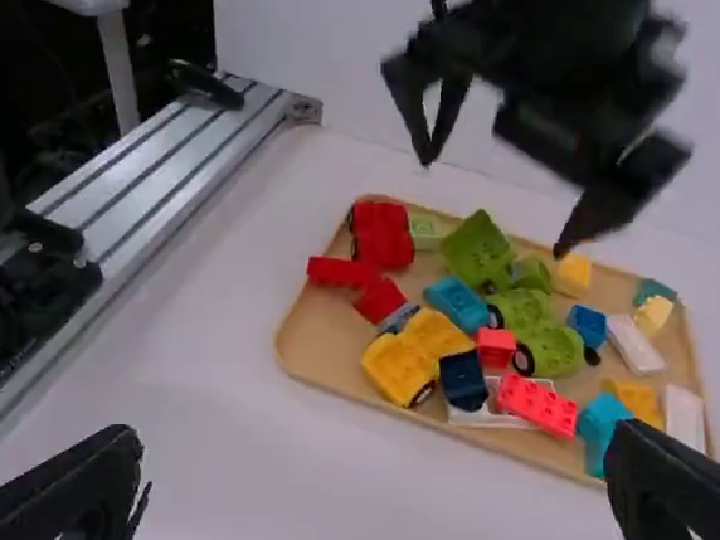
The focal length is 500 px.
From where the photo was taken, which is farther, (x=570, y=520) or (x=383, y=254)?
(x=383, y=254)

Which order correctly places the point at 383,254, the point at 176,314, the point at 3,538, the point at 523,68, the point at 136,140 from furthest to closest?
the point at 136,140 > the point at 383,254 > the point at 176,314 > the point at 523,68 > the point at 3,538

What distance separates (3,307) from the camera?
330 millimetres

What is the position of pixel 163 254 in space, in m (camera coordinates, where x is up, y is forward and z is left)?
(0.014, 0.478, 0.189)

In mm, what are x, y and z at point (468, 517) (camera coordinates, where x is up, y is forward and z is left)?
(-177, 349, -78)

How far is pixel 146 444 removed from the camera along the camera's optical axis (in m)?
0.356

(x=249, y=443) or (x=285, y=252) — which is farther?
(x=285, y=252)

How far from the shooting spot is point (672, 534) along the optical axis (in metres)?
0.080

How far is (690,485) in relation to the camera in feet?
0.228

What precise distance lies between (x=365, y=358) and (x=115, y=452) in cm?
32.7

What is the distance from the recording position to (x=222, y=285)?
1.544ft

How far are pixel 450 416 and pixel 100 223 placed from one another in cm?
35.3

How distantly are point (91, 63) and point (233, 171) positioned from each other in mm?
1174

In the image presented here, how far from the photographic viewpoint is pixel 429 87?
25.3cm

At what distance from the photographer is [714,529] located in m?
0.065

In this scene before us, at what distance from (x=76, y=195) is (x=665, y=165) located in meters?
0.484

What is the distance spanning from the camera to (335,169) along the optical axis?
635 mm
